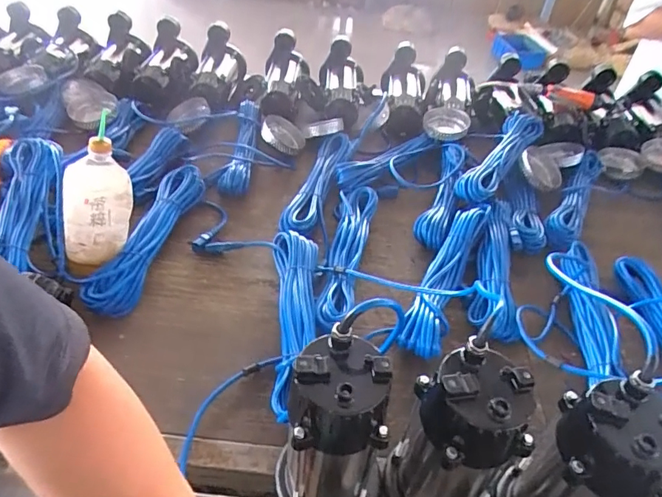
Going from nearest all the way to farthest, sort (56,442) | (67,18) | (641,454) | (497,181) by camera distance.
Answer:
(56,442) → (641,454) → (497,181) → (67,18)

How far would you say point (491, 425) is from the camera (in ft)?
1.31

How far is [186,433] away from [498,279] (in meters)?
0.53

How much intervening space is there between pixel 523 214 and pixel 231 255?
1.832 ft

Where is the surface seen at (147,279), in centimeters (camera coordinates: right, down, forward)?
(-29.9, 5.1, 76.8)

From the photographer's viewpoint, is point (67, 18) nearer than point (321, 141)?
No

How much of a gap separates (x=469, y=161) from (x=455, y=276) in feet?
1.07

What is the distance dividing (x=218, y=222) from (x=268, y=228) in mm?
98

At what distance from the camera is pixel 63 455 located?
349 mm

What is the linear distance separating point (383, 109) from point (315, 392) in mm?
818

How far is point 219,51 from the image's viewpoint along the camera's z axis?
1.21 meters

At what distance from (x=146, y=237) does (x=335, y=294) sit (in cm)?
32.7

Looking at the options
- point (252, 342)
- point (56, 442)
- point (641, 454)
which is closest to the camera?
point (56, 442)

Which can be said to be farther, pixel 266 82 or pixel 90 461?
pixel 266 82

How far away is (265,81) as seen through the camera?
1101 millimetres

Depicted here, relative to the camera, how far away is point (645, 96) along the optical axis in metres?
1.26

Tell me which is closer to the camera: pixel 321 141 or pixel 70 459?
pixel 70 459

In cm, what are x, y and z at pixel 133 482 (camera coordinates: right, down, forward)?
(-15.1, 17.9, 36.2)

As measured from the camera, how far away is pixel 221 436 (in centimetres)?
60.4

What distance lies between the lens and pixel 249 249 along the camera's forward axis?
82.1 cm

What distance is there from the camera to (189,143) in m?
1.01

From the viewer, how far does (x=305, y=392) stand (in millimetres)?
415

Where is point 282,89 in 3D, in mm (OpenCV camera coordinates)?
(-113, -373, 1106)
